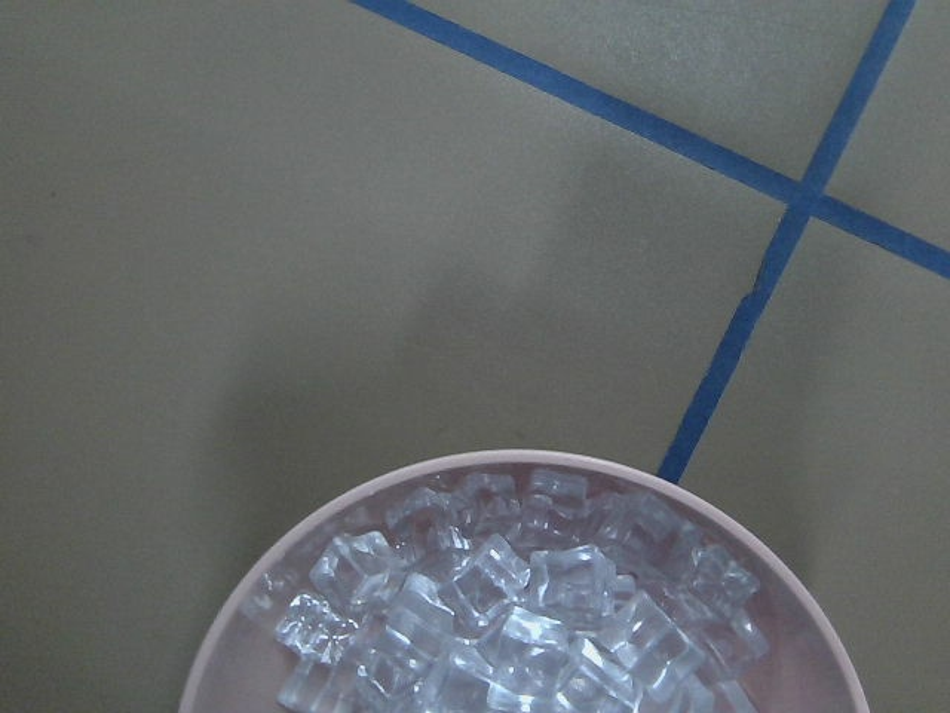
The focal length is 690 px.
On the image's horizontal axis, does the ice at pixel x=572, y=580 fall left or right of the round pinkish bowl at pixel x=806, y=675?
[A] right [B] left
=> B
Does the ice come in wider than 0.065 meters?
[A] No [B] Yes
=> A
